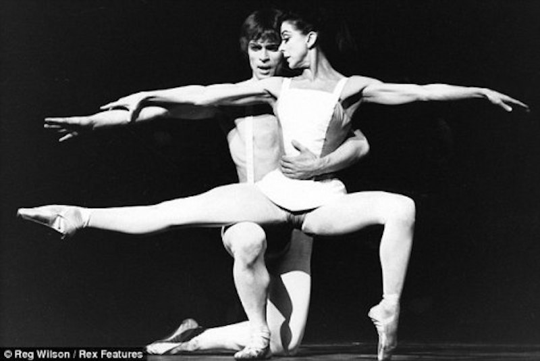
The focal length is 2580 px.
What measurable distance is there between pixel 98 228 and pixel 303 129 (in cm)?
83

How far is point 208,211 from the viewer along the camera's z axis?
9336 mm

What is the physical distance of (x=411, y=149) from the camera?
10.5 metres

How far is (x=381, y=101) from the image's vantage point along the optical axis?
950 centimetres

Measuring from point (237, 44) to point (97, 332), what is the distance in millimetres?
1299

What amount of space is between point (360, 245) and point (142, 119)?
1.36 m

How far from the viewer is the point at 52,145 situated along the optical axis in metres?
10.6

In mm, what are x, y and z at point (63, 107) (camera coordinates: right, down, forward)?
(-842, -299, 10547)

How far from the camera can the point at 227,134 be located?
32.6ft

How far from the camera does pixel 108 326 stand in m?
10.5

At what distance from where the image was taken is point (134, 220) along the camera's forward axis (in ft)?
30.6

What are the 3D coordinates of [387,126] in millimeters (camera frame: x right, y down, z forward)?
(479, -222, 10570)

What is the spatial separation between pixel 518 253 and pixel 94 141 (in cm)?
180

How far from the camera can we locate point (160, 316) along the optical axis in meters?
10.5

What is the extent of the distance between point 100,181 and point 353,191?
103 cm

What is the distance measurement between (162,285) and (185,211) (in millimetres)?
1297

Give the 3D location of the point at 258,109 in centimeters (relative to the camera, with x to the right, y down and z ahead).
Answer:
(-4, -27, 979)

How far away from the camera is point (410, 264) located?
10.6m
